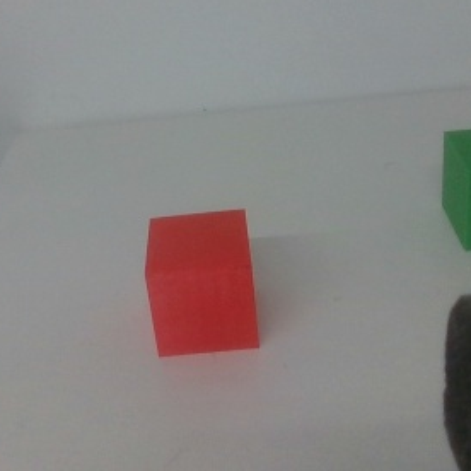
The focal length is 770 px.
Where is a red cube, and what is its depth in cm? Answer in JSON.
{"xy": [198, 268], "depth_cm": 36.3}
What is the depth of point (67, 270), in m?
0.477
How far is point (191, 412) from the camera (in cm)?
35.7
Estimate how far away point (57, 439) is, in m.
0.353
